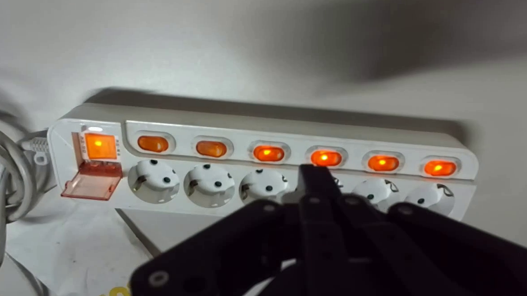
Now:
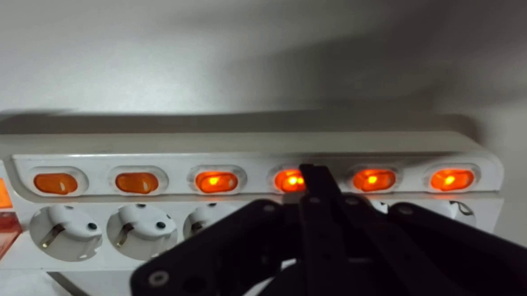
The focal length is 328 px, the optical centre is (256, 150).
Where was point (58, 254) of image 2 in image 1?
[144, 197]
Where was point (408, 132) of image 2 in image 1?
[411, 131]
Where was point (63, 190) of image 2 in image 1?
[158, 149]
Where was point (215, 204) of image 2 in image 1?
[261, 171]
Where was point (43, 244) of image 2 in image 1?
[134, 189]
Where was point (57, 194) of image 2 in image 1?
[153, 152]
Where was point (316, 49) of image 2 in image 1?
[350, 63]
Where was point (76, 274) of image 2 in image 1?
[140, 219]
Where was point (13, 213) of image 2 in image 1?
[116, 163]
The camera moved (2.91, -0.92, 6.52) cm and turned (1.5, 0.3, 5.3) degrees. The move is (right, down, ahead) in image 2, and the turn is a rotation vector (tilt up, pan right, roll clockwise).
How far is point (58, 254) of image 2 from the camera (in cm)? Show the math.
In image 1: (144, 197)
Lens distortion: small
Corrected for the turn = (144, 197) rotated by (-1.5, -0.3, -5.3) degrees = (147, 216)
Disparity in x = 147 - 58 = 89 px
Pixels from centre = 147 - 256 = -109 px
Depth = (focal length × move right - pixels from centre × move ahead) / disparity = (328 × 2.91 - (-109) × 6.52) / 89 = (954.48 - (-710.68)) / 89 = 1665.16 / 89 = 18.7 cm
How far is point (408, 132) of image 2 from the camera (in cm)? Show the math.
In image 1: (411, 131)
Lens distortion: small
Corrected for the turn = (411, 131) rotated by (-1.5, -0.3, -5.3) degrees = (407, 126)
Disparity in y = 126 - 132 = -6 px, too small to triangulate
Depth ≈ 19.2 cm
